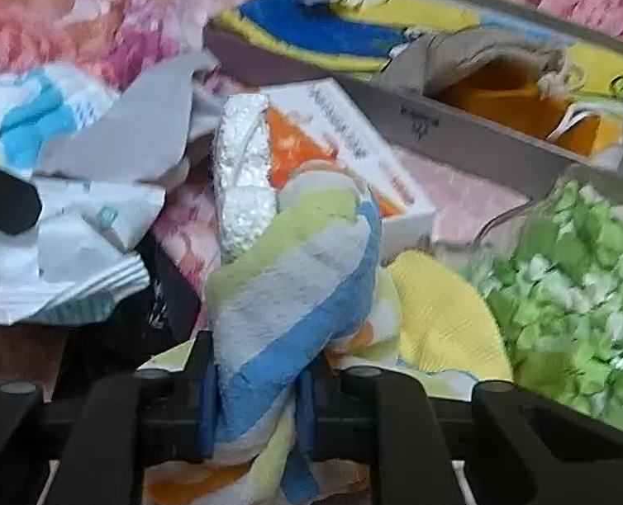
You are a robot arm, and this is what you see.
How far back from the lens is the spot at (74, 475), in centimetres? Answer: Approximately 6.4 cm
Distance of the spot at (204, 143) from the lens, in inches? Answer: Approximately 10.3 in
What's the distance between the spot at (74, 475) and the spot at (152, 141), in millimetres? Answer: Approximately 199 mm
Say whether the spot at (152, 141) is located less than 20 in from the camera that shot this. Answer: Yes
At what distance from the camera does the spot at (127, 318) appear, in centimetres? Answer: Approximately 20.5 cm
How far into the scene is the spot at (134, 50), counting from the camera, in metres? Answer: Approximately 0.372 m
